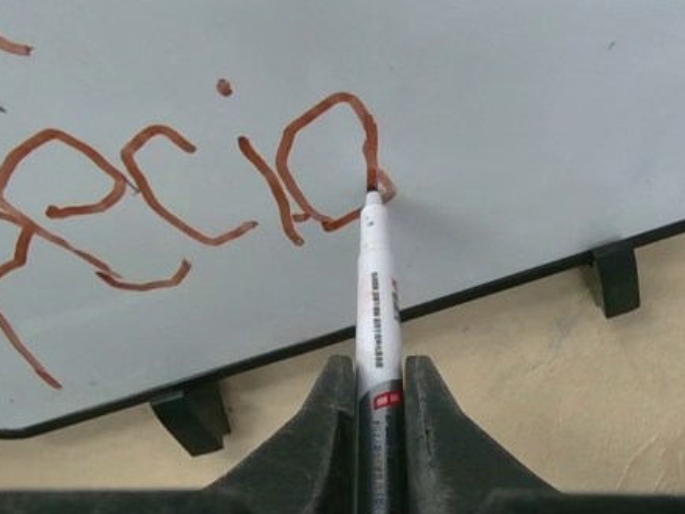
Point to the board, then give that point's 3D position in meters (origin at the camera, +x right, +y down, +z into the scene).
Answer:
[591,54], at (0.066, -0.054, 0.180)

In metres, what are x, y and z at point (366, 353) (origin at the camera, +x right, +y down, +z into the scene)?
(0.005, 0.020, 0.141)

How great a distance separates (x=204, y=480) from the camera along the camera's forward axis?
26.1 centimetres

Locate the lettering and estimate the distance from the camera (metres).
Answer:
[107,196], 0.194 metres

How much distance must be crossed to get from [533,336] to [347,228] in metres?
0.091

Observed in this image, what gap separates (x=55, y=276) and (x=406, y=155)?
0.110m

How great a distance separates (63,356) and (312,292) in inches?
3.40

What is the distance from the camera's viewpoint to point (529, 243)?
0.222 metres

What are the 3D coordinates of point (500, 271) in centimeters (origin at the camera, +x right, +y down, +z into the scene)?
(5.4, 0.5, 22.8)

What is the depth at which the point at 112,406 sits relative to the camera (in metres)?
0.251

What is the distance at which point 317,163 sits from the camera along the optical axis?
0.634 feet

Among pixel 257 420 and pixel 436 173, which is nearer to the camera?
pixel 436 173

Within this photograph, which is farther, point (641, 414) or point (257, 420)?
point (257, 420)

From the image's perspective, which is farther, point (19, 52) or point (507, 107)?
point (507, 107)

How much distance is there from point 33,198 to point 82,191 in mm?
13

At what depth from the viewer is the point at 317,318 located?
23.3 cm

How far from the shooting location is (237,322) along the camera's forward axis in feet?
0.755

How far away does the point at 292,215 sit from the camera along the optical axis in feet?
0.669

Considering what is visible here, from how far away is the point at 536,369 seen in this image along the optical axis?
25.0 cm
